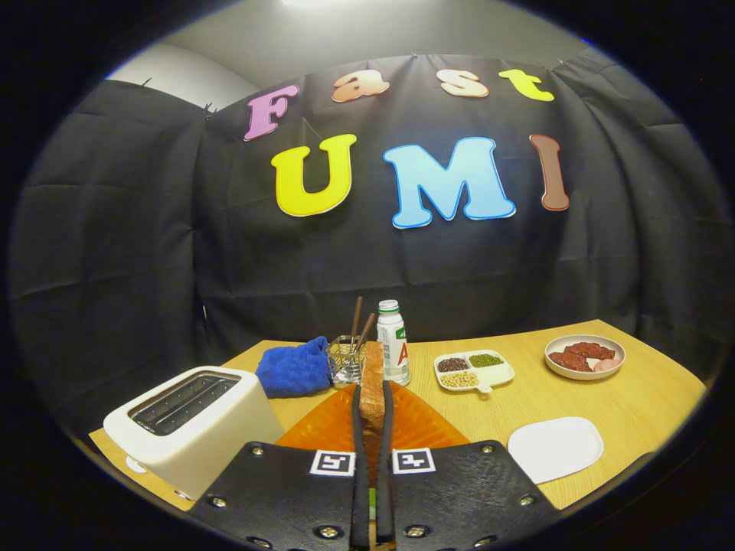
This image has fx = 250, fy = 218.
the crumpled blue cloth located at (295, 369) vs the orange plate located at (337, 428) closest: orange plate
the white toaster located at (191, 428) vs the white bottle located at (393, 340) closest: white toaster
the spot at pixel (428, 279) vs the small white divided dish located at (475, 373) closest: small white divided dish located at (475, 373)
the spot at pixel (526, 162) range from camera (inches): 22.9
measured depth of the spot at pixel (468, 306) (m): 0.680
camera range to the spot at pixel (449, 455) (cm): 5.9
